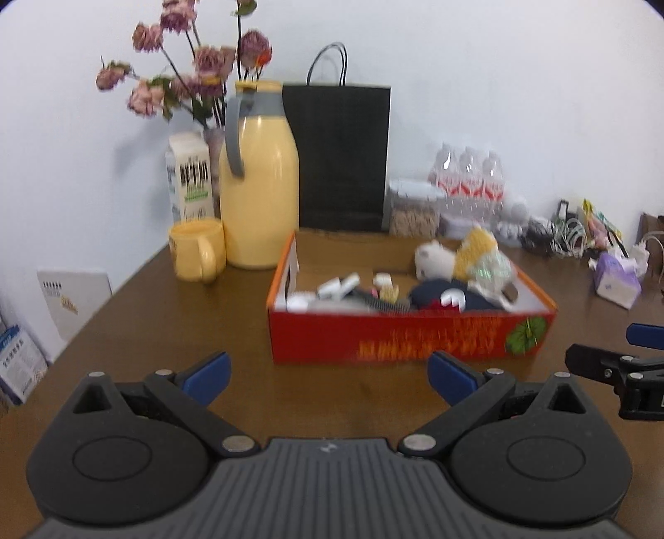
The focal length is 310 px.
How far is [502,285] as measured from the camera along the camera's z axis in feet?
1.238

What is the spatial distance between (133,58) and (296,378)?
868 millimetres

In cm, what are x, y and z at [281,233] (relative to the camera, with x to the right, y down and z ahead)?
(-8.0, -7.2, 51.4)

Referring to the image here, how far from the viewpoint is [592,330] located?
1.205ft

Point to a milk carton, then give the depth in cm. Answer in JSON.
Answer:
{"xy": [189, 178], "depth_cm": 52.7}

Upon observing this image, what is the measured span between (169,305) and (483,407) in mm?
433

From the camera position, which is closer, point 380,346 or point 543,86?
point 380,346

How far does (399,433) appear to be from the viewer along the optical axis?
0.241 metres

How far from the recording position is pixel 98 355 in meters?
0.295

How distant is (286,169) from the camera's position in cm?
48.0

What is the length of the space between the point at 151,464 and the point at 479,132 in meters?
0.828

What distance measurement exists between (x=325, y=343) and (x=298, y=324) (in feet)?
0.114

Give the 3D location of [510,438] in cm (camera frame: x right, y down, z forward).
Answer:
(4.1, 3.6, 5.4)

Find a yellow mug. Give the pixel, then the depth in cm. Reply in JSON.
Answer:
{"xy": [197, 255], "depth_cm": 45.1}

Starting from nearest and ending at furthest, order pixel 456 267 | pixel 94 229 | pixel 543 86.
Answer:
pixel 456 267 < pixel 543 86 < pixel 94 229

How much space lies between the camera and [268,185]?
46.9cm

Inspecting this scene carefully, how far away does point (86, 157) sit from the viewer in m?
0.649

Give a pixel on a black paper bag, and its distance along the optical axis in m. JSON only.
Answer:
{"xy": [340, 154], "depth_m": 0.580}

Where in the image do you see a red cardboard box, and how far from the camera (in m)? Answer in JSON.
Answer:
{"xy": [399, 338], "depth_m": 0.298}

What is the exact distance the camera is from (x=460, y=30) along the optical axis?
52.6 cm

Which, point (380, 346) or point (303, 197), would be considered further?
point (303, 197)

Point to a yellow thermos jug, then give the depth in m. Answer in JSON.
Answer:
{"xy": [259, 183], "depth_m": 0.462}
